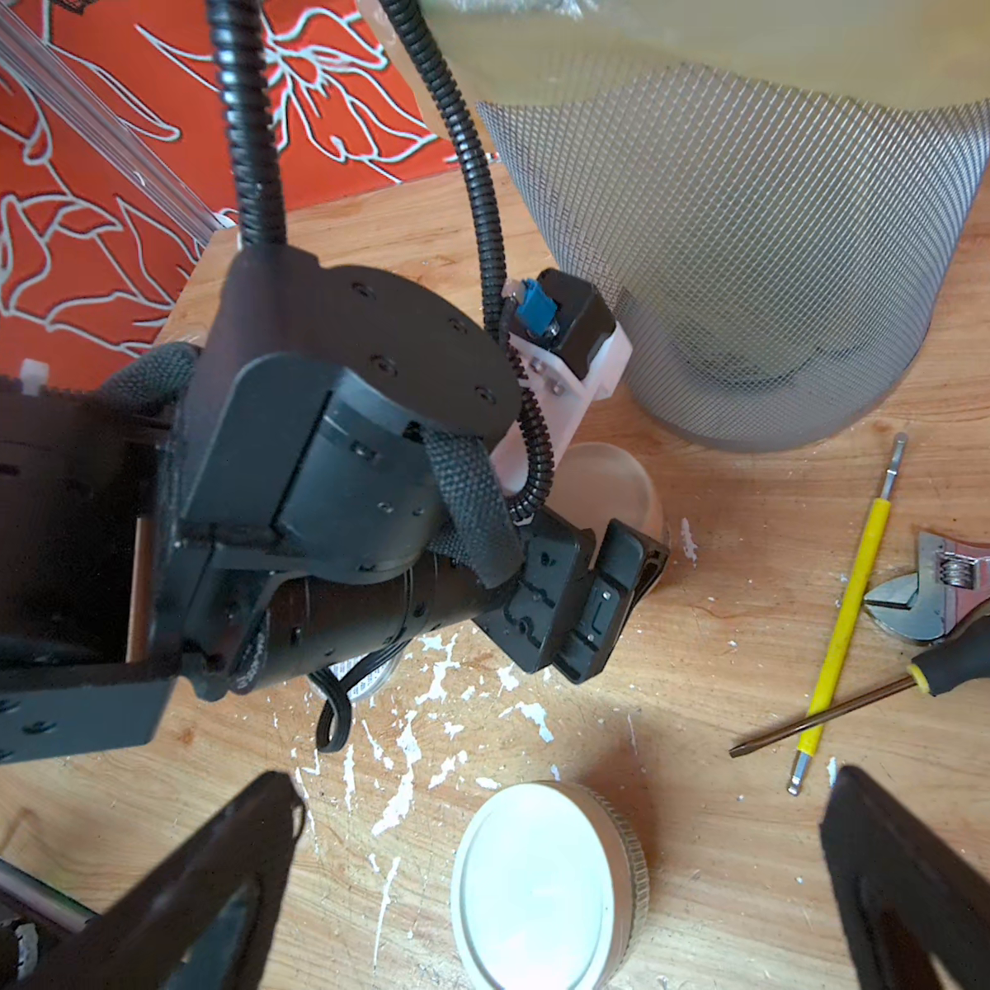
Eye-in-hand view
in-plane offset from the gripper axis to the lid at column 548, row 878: 0.7 cm to the left, then 16.4 cm down
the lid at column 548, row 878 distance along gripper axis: 8.2 cm
